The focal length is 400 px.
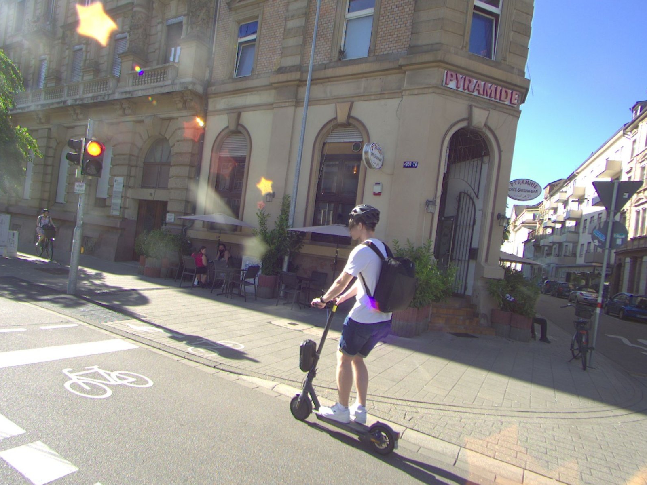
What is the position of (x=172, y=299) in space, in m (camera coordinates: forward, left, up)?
(9.13, 3.55, -1.28)

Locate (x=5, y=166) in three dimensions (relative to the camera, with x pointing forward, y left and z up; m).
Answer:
(14.27, 11.85, 2.72)

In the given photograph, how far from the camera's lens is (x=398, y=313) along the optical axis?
10.1 ft

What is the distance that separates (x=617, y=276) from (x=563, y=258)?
14.6 m

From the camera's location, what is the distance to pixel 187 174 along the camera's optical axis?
45.5ft

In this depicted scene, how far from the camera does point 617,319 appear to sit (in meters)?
22.3

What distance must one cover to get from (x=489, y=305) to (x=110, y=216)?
14.3 metres

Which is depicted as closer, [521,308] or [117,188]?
[521,308]

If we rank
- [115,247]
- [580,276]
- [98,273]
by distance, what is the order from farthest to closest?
[580,276]
[115,247]
[98,273]

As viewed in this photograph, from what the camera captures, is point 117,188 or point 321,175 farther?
point 117,188

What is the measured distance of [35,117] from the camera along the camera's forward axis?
1883 cm

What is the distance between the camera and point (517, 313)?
1036 centimetres

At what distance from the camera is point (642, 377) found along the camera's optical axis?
843 cm

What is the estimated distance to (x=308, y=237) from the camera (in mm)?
11531

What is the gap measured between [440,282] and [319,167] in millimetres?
4710

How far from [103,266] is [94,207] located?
15.8ft

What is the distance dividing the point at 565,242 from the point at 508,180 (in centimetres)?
4923

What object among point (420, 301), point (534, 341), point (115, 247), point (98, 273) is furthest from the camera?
point (115, 247)

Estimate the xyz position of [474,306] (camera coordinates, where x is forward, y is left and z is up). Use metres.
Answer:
(10.63, -3.93, -1.61)

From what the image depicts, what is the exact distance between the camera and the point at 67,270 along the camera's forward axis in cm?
1171

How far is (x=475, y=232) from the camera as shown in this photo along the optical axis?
431 inches

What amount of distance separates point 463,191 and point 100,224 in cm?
1409

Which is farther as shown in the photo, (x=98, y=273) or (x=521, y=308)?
(x=98, y=273)
